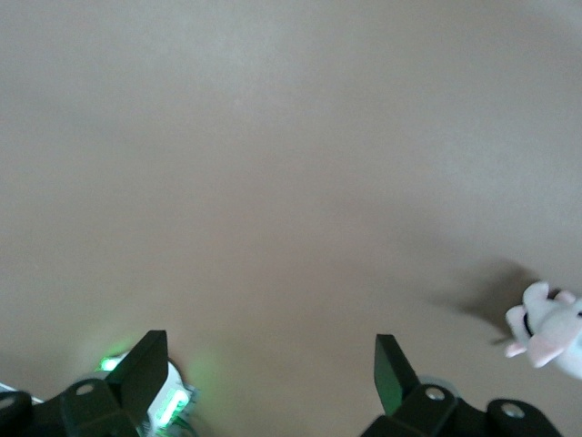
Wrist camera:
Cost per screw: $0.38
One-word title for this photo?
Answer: Gripper
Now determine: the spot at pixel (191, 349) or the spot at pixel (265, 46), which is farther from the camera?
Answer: spot at pixel (191, 349)
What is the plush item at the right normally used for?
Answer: It is normally used as a toy to play with or cuddle.
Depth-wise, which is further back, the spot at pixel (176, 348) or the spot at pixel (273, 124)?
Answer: spot at pixel (176, 348)
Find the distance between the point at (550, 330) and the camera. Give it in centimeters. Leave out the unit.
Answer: 48.0
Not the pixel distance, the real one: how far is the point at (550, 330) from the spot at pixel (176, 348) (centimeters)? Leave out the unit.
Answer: 62.5
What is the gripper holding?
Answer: Nothing
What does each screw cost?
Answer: Each screw costs $0.38.
